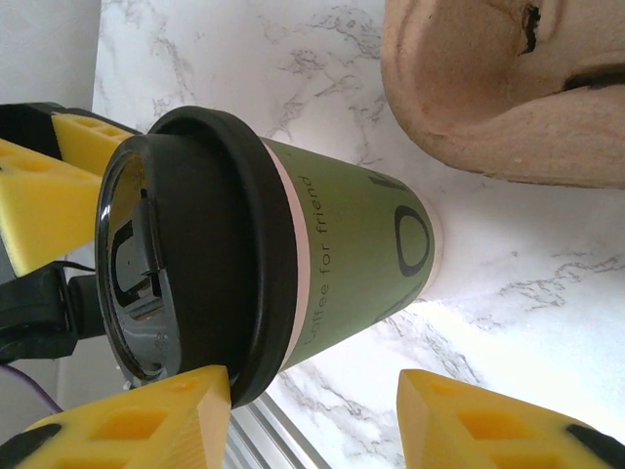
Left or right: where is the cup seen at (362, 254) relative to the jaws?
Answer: Right, that's it.
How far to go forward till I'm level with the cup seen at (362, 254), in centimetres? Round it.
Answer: 3 centimetres in the pointing direction.
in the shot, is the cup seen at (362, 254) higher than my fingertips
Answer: Yes.
